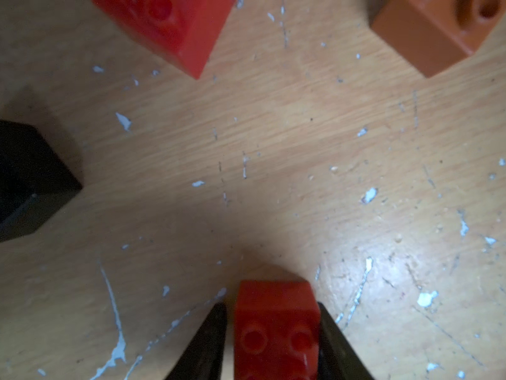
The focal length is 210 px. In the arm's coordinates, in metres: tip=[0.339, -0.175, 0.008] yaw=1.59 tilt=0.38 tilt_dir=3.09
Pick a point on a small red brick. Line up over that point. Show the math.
Small red brick: at (277, 332)
Where the gripper would land: (264, 313)
Offset right in the picture ≈ 0.004 m
Offset up in the picture ≈ 0.005 m (measured parallel to the ground, though from here the point appears below the landing spot)
Picture right, in the arm's axes = (cos(yaw), sin(yaw)) = (cos(1.59), sin(1.59)) = (-0.019, 1.000)
Picture up, in the arm's axes = (-sin(yaw), cos(yaw)) = (-1.000, -0.019)
Move = offset right × picture right + offset up × picture up = 0.004 × (-0.019, 1.000) + 0.005 × (-1.000, -0.019) = (-0.005, 0.004) m
Goal = tip + move = (0.339, -0.175) + (-0.005, 0.004) = (0.334, -0.171) m
Distance to move = √((-0.005)² + 0.004²) = 0.006 m
Lined up before the move (within 0.02 m)? 0.006 < 0.02, so yes
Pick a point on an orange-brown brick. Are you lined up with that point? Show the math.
Orange-brown brick: at (429, 35)
Where the gripper would land: (264, 313)
Offset right in the picture ≈ 0.057 m
Offset up in the picture ≈ 0.101 m
Picture right, in the arm's axes = (cos(yaw), sin(yaw)) = (cos(1.59), sin(1.59)) = (-0.019, 1.000)
Picture up, in the arm's axes = (-sin(yaw), cos(yaw)) = (-1.000, -0.019)
Move = offset right × picture right + offset up × picture up = 0.057 × (-0.019, 1.000) + 0.101 × (-1.000, -0.019) = (-0.102, 0.055) m
Goal = tip + move = (0.339, -0.175) + (-0.102, 0.055) = (0.237, -0.120) m
Distance to move = √((-0.102)² + 0.055²) = 0.116 m
Lined up (within 0.02 m)? 0.116 ≥ 0.02, so no
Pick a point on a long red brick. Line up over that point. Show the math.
Long red brick: at (170, 26)
Where the gripper would land: (264, 313)
Offset right in the picture ≈ -0.027 m
Offset up in the picture ≈ 0.100 m
Picture right, in the arm's axes = (cos(yaw), sin(yaw)) = (cos(1.59), sin(1.59)) = (-0.019, 1.000)
Picture up, in the arm's axes = (-sin(yaw), cos(yaw)) = (-1.000, -0.019)
Move = offset right × picture right + offset up × picture up = -0.027 × (-0.019, 1.000) + 0.100 × (-1.000, -0.019) = (-0.099, -0.029) m
Goal = tip + move = (0.339, -0.175) + (-0.099, -0.029) = (0.240, -0.204) m
Distance to move = √((-0.099)² + (-0.029)²) = 0.103 m
Lined up before the move (within 0.02 m)? 0.103 ≥ 0.02, so no
